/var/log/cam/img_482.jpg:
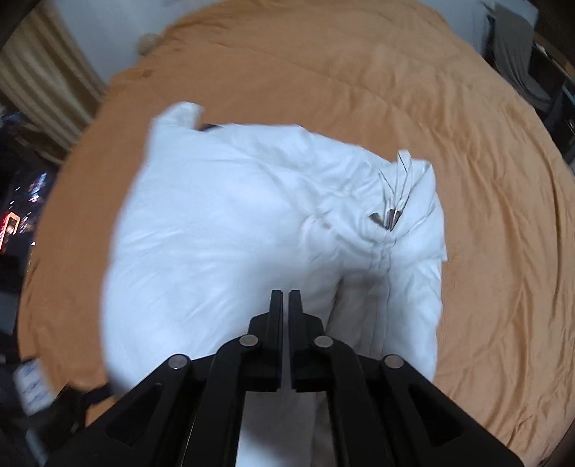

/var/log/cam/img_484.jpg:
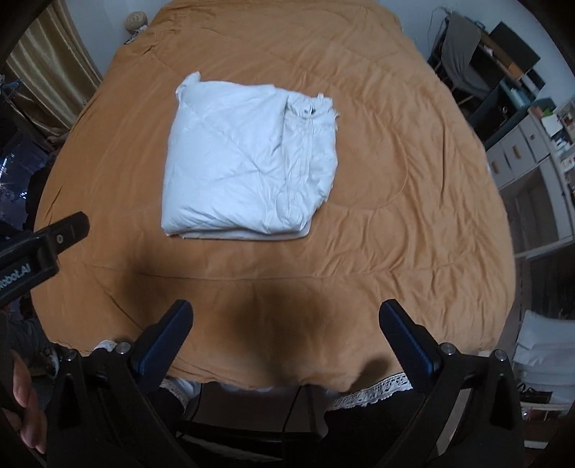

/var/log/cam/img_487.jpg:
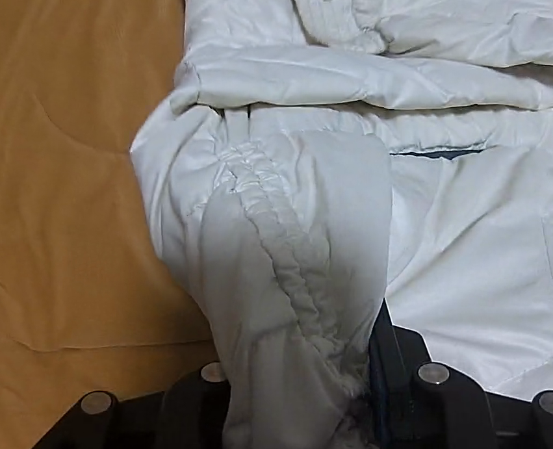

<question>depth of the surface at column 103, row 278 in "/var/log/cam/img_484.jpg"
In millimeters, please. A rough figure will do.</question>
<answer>Approximately 385 millimeters</answer>
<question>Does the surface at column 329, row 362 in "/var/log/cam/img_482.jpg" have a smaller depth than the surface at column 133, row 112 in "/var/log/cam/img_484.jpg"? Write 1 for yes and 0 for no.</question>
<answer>1</answer>
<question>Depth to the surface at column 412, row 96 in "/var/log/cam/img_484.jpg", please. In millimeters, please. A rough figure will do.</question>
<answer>Approximately 557 millimeters</answer>
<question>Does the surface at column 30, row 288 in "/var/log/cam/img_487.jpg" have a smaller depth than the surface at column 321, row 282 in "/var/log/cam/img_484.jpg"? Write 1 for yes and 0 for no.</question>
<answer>1</answer>
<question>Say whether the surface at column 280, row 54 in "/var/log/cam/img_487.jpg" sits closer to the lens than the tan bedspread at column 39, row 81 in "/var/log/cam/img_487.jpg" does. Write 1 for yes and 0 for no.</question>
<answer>1</answer>
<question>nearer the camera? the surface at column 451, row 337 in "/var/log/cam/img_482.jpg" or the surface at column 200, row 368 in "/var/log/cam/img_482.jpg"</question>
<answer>The surface at column 200, row 368 in "/var/log/cam/img_482.jpg"</answer>
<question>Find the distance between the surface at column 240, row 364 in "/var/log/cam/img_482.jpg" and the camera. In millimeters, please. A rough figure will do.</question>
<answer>Approximately 64 millimeters</answer>
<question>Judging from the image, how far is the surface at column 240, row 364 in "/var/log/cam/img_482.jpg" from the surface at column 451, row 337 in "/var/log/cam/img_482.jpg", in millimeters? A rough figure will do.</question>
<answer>Approximately 225 millimeters</answer>
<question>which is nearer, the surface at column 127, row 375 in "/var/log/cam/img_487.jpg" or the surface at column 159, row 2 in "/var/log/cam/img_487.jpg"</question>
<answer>The surface at column 127, row 375 in "/var/log/cam/img_487.jpg"</answer>
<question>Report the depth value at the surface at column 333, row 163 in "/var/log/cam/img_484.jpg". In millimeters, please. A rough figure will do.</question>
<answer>Approximately 410 millimeters</answer>
